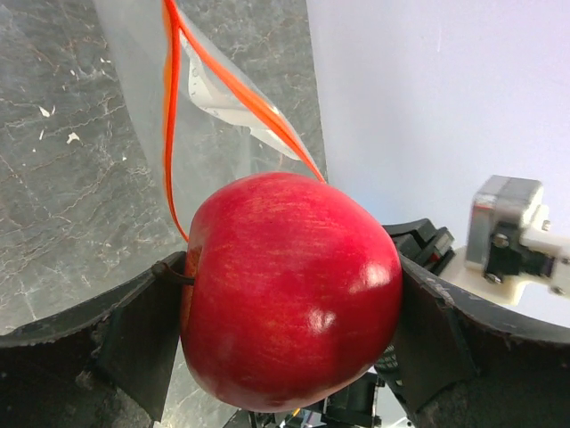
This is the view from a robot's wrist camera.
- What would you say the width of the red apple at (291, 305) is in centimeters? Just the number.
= 6.6
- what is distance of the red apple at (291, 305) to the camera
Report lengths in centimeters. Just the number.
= 9.7
